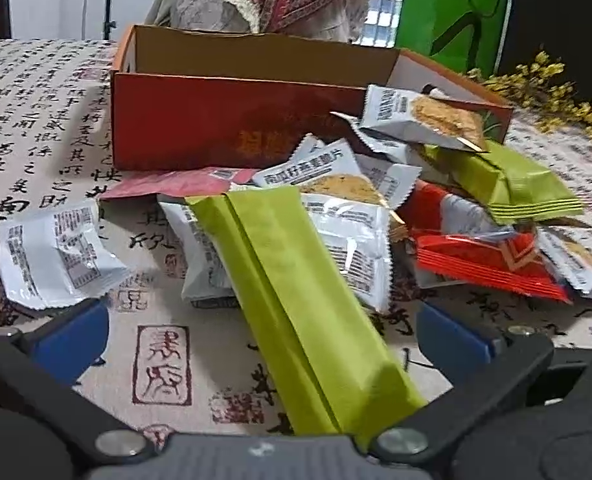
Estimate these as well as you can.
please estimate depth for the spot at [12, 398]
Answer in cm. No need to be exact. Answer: That's 7 cm.
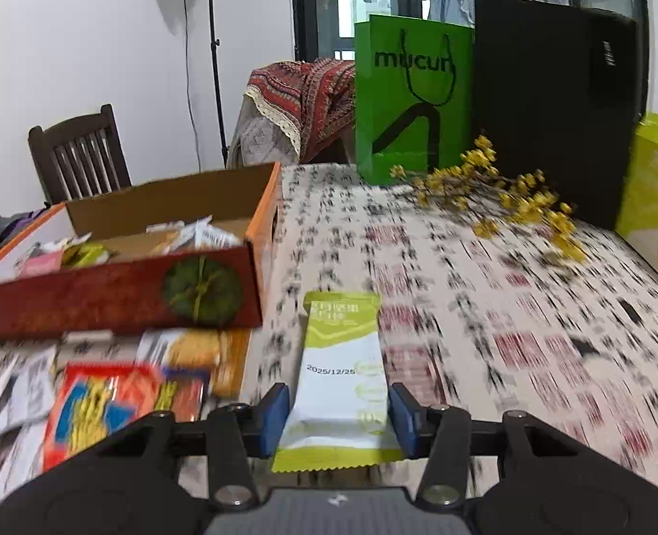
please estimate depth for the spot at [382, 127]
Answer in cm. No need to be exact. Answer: That's 49 cm.
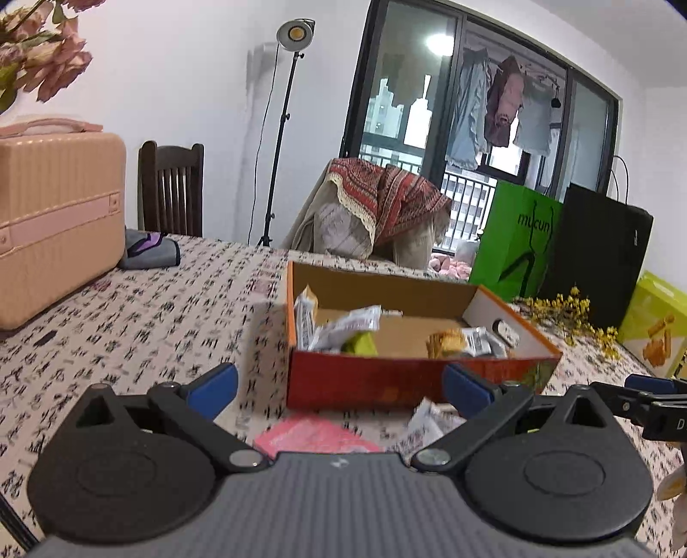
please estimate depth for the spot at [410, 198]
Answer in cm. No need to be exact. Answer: That's 119 cm.
